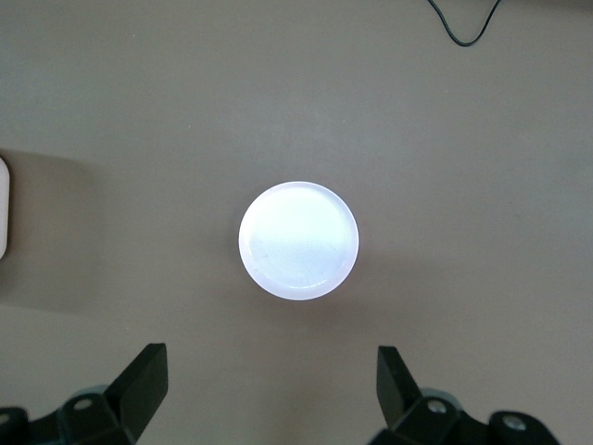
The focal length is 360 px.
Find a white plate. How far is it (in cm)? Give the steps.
Position in the image: (297, 232)
Endpoints: (239, 241), (358, 241)
Apparent size = 358 - 239 = 119 px
Actual size ≈ 18.6 cm
Distance from the camera = focal length × actual size / apparent size = 360 × 18.6 / 119 = 56.3 cm
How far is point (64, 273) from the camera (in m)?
0.597
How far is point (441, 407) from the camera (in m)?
0.103
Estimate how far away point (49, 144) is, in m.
0.580
